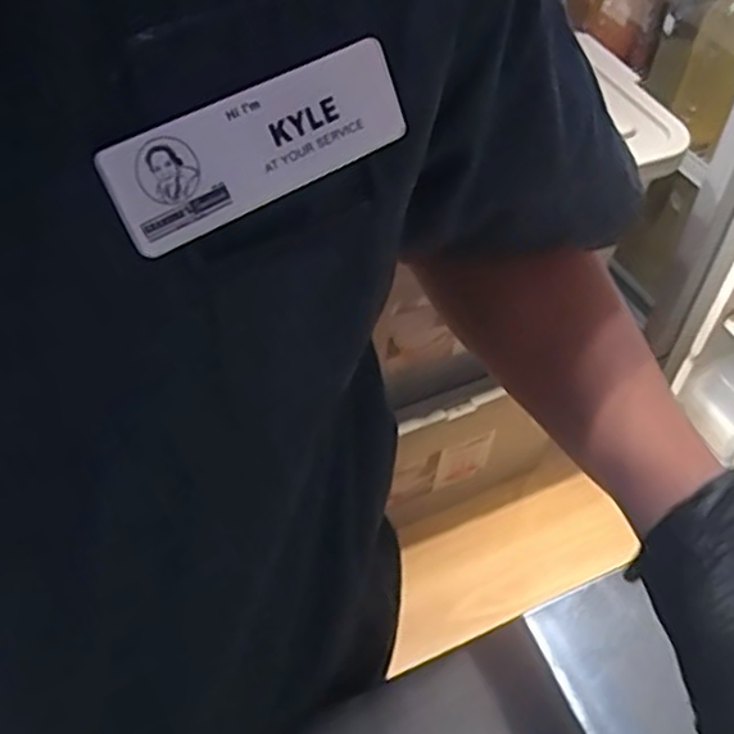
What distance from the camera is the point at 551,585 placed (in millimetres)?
1356

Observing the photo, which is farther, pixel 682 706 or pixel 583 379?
pixel 682 706

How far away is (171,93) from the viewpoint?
0.579 ft

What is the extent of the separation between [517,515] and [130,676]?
4.051 feet

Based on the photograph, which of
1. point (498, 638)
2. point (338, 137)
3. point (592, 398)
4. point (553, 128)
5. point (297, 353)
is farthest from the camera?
point (498, 638)

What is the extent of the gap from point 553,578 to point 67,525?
125.7 centimetres

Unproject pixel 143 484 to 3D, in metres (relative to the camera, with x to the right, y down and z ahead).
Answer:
(-0.066, 0.035, 0.230)

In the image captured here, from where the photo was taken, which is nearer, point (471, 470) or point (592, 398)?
point (592, 398)

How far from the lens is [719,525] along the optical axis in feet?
1.076

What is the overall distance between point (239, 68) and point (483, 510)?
1376 millimetres

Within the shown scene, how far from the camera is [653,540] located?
1.118ft

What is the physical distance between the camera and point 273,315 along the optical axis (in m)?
0.218

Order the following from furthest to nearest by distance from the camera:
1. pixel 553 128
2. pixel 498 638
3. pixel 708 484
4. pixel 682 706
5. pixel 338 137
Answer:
pixel 498 638 > pixel 682 706 > pixel 708 484 > pixel 553 128 > pixel 338 137

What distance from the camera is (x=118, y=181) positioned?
0.171 metres

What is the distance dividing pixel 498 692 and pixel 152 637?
1.342 feet

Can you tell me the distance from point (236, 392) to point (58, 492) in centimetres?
5.6

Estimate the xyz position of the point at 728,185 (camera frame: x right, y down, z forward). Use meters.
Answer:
(0.510, -0.256, 1.098)

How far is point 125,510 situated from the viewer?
233 millimetres

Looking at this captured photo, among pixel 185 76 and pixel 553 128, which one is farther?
pixel 553 128

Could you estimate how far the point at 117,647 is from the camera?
26.7 centimetres

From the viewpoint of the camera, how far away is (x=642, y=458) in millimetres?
352

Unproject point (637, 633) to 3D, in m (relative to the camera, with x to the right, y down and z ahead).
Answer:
(0.172, 0.169, 0.494)

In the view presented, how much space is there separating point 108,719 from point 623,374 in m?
0.261
